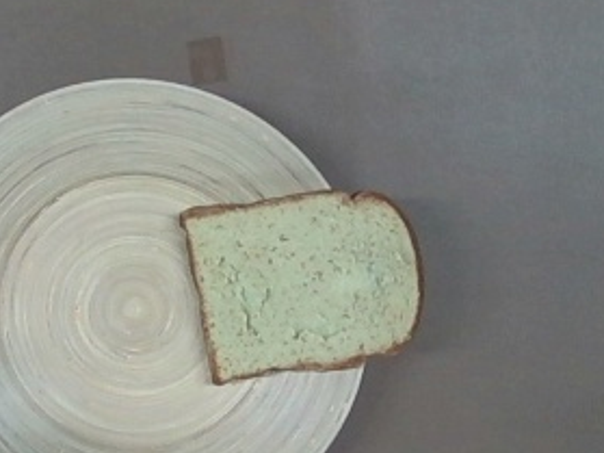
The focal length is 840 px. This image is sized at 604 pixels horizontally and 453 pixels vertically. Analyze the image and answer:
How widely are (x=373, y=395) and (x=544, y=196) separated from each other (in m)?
0.176

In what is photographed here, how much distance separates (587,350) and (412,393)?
4.80 inches

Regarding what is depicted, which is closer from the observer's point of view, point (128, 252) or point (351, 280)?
point (351, 280)

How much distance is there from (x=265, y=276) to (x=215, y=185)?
0.069m

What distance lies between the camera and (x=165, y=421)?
554mm

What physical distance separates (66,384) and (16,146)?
0.162 metres

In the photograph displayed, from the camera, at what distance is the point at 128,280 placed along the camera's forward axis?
0.554 metres

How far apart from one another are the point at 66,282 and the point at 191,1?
205mm

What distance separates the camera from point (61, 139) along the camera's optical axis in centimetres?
52.6

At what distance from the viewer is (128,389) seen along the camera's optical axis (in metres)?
0.554

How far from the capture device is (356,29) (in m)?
0.567

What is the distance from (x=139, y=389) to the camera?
0.555 meters

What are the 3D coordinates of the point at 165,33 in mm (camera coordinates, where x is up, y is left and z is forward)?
(128, 91, 556)

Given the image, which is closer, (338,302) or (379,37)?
(338,302)

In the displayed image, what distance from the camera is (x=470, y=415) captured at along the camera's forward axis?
0.585 metres

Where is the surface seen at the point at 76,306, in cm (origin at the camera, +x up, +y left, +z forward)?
(-5.4, 15.1, 55.0)

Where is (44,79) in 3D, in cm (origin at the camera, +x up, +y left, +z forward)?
(9.9, 17.2, 55.0)

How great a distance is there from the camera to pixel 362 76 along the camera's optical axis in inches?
22.41

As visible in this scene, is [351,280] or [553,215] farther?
[553,215]

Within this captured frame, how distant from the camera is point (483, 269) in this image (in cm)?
58.2

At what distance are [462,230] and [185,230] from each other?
18.7 cm
